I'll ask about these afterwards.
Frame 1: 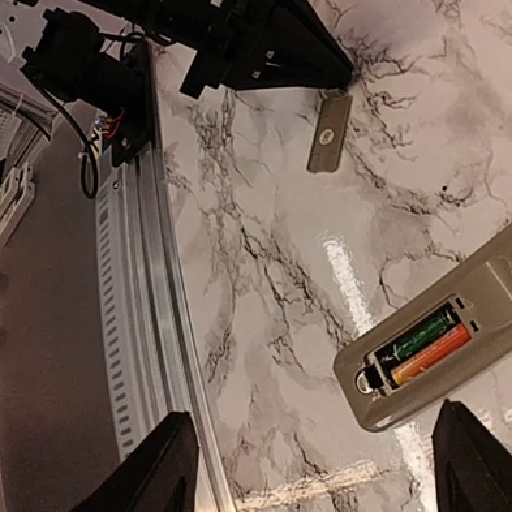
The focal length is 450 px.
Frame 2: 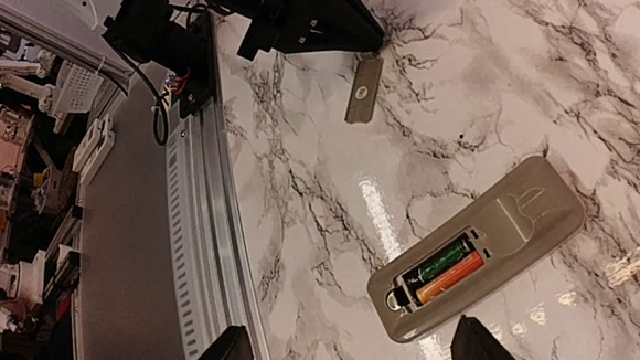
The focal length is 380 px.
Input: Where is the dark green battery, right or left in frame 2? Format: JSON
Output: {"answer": "right"}
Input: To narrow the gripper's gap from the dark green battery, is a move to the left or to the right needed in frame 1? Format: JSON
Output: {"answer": "right"}
